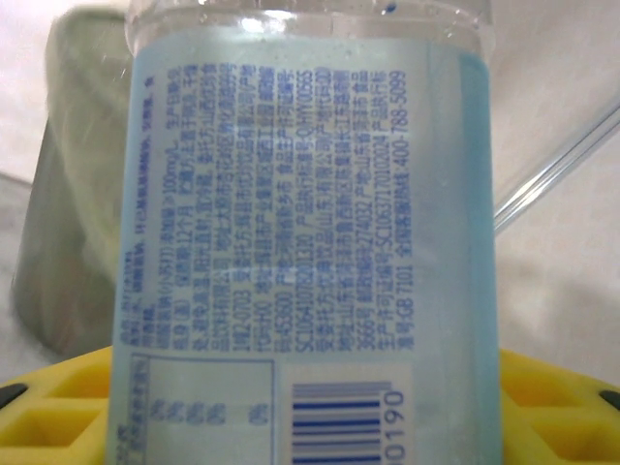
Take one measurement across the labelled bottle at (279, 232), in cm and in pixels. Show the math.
True size: about 5.8 cm
Edges: (121, 232), (493, 232)
Size in pixels = 493 - 121 = 372 px
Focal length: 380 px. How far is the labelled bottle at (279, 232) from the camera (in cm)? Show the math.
Depth = focal length * true size / size in pixels = 380 * 5.8 / 372 = 5.9 cm
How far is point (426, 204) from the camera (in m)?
0.06
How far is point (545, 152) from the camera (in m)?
0.68
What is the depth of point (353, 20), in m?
0.06
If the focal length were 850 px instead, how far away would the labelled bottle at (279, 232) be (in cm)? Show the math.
Depth = focal length * true size / size in pixels = 850 * 5.8 / 372 = 13.3 cm
